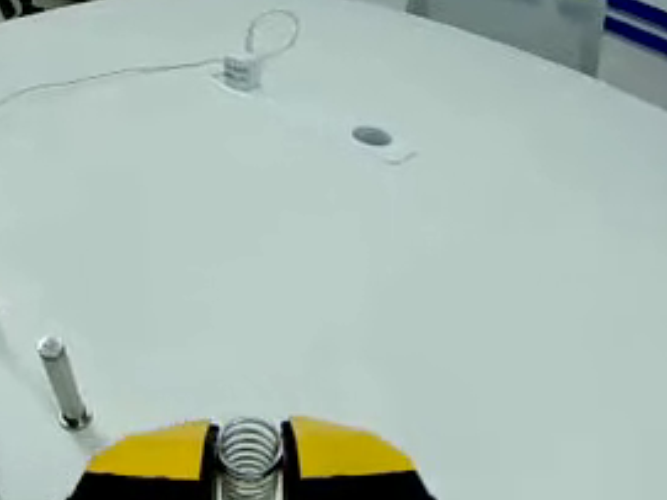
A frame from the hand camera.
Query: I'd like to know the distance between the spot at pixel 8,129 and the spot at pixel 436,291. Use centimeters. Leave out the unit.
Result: 41.6
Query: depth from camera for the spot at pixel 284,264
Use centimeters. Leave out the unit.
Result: 34.2
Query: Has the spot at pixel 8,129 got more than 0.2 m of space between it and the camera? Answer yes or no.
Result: yes
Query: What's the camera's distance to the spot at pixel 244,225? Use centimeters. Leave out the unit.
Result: 36.8
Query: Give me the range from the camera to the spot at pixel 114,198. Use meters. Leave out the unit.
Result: 0.368
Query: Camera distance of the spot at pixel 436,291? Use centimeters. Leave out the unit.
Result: 34.3
